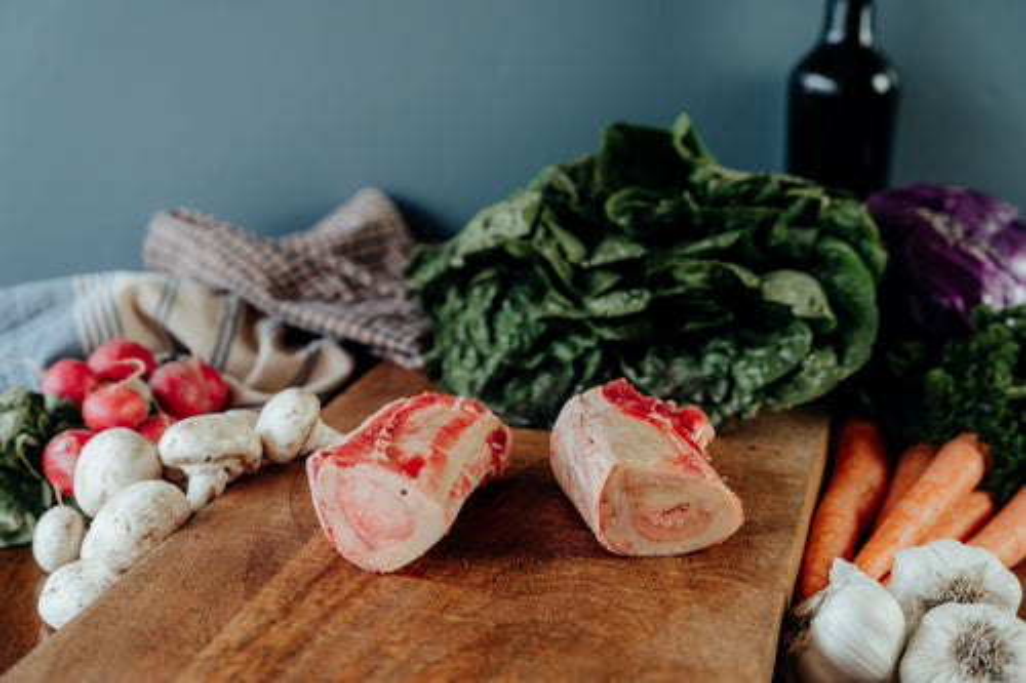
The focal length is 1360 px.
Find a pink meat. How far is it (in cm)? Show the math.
Location: (405, 476)
Edge pixels: (327, 534), (493, 415)
Apparent size = sqrt((493 - 327)^2 + (534 - 415)^2) = 204 px
Physical size: about 8.5 cm
Depth = focal length * physical size / apparent size = 1360 * 8.5 / 204 = 56.7 cm
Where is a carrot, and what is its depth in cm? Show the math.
Location: (844, 503)
Edge pixels: (803, 599), (875, 425)
Apparent size = sqrt((875 - 803)^2 + (599 - 425)^2) = 188 px
Physical size: about 9.7 cm
Depth = focal length * physical size / apparent size = 1360 * 9.7 / 188 = 70.2 cm
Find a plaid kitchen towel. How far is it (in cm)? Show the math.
Location: (308, 271)
Edge pixels: (146, 236), (419, 308)
Apparent size = sqrt((419 - 146)^2 + (308 - 236)^2) = 282 px
Physical size: about 18.1 cm
Depth = focal length * physical size / apparent size = 1360 * 18.1 / 282 = 87.3 cm
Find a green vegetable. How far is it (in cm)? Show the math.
Location: (653, 284)
Edge pixels: (419, 296), (883, 267)
Apparent size = sqrt((883 - 419)^2 + (296 - 267)^2) = 465 px
Physical size: about 24.5 cm
Depth = focal length * physical size / apparent size = 1360 * 24.5 / 465 = 71.7 cm
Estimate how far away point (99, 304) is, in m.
0.827
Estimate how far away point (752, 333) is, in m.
0.697
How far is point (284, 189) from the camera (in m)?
0.981
